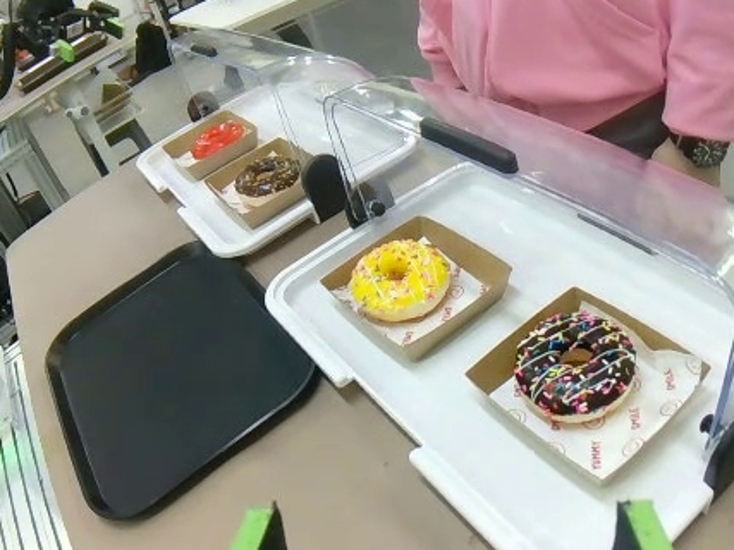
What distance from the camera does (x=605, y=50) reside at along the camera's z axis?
0.565 metres

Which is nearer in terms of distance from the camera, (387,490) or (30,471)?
(387,490)

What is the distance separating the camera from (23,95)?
2.082m

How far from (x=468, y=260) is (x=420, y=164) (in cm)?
16.5

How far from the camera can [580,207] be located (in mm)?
337

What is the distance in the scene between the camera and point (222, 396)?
1.870 feet

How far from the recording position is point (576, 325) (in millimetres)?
452

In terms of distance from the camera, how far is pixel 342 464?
18.52 inches

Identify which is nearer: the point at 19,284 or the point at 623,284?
the point at 623,284

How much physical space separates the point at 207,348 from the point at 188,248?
198 millimetres

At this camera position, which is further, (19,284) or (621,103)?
(19,284)

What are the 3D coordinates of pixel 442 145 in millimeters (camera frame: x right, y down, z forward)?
(51, -89, 415)

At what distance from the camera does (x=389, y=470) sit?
1.491 ft

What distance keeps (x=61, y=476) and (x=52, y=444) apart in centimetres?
5.5

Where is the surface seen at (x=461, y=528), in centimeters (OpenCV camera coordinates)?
(6.4, 17.5, 40.0)

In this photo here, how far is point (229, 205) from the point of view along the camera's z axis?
2.634 ft

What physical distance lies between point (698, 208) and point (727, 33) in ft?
0.783

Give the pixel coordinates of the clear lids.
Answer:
(562, 184)
